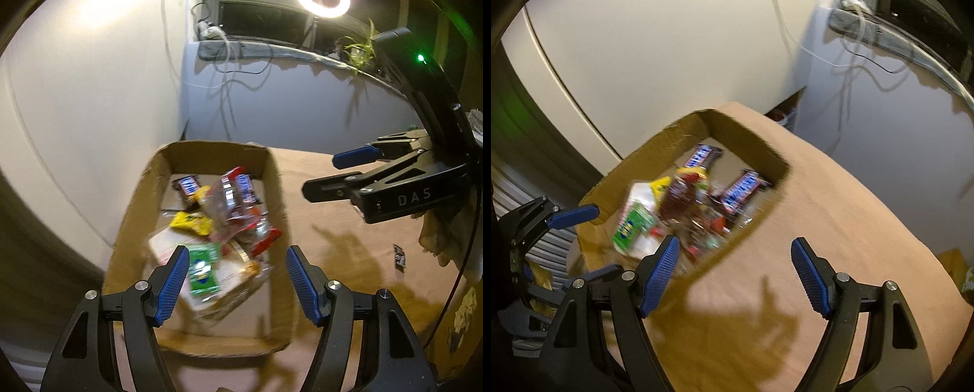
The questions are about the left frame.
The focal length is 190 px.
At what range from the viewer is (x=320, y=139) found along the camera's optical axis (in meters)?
0.768

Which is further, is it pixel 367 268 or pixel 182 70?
pixel 182 70

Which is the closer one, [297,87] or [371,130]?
[297,87]

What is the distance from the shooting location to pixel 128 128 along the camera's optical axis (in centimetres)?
24.7

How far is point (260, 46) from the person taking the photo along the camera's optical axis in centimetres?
46.4

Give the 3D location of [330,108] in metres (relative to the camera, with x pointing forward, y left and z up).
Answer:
(0.642, -0.390, 0.392)

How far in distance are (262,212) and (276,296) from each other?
12.0cm

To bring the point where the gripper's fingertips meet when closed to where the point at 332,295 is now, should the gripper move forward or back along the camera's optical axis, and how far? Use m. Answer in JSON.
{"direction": "back", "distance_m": 0.065}

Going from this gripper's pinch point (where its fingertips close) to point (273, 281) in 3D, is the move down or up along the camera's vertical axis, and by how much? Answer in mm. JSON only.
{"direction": "down", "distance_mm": 54}

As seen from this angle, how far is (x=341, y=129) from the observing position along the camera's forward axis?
2.356 feet

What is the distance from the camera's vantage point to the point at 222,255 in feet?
0.592

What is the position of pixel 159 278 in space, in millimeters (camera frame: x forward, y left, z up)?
(80, 39, -38)

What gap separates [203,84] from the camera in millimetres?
581

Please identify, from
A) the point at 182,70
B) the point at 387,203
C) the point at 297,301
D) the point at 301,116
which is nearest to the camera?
the point at 387,203

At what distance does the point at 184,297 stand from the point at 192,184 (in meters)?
0.149

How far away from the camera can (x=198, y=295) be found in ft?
0.489

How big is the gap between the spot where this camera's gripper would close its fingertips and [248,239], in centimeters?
6.6

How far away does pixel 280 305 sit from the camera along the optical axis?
15.8cm

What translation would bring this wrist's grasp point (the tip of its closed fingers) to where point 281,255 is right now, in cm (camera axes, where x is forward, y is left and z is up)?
(4.8, -4.5, -2.1)

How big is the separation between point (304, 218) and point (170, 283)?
0.733 ft

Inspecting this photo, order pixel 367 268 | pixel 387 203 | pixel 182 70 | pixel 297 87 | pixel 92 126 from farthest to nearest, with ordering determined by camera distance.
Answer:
1. pixel 297 87
2. pixel 182 70
3. pixel 367 268
4. pixel 92 126
5. pixel 387 203

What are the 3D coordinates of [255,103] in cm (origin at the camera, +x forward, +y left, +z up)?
(65.1, -6.7, 37.5)

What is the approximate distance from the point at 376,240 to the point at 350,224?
6.0 cm

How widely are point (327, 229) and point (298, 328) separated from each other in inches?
5.81

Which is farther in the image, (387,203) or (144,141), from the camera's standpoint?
(144,141)

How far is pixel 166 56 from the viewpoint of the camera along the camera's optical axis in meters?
0.326
